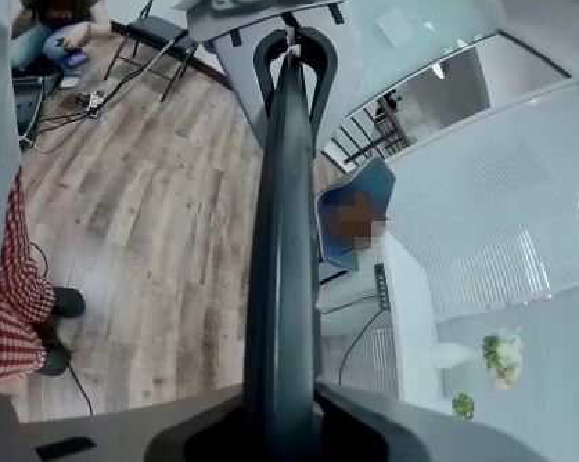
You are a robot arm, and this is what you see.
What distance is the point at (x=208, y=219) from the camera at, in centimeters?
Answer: 119.4
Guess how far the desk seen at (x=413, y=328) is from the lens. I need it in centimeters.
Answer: 56.0
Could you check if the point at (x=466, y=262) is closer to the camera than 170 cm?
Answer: yes
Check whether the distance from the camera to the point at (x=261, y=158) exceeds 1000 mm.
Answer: yes
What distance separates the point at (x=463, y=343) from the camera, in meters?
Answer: 0.735
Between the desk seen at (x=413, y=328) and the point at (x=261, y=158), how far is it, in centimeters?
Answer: 167.7
